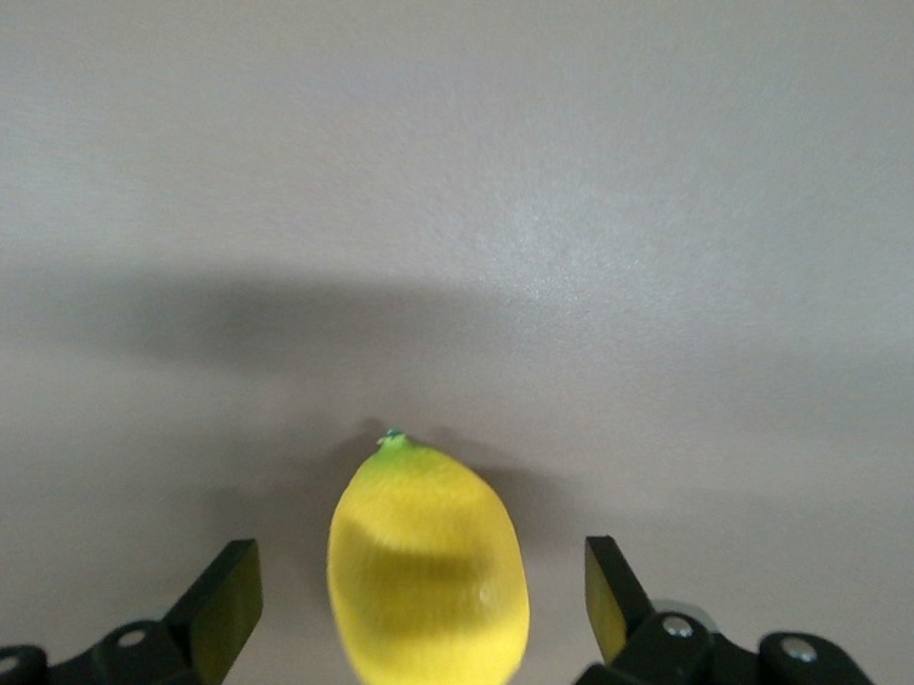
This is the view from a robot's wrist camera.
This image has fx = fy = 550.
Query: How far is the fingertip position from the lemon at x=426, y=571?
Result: 0.6 inches.
